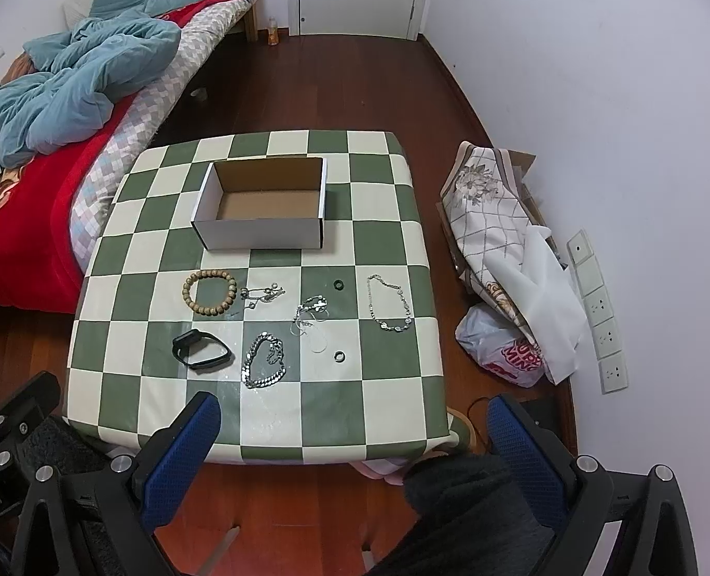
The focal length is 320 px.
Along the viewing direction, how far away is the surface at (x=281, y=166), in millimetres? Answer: 460 mm or so.
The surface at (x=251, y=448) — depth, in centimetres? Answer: It's roughly 33.7 cm from the lens.
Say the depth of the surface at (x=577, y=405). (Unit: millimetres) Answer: About 717 mm.
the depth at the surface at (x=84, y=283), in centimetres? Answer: I'd say 40.5 cm.
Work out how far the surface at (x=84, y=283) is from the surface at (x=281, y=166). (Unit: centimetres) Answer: Just about 39.7 cm.
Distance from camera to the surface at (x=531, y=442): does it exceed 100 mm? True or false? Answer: false
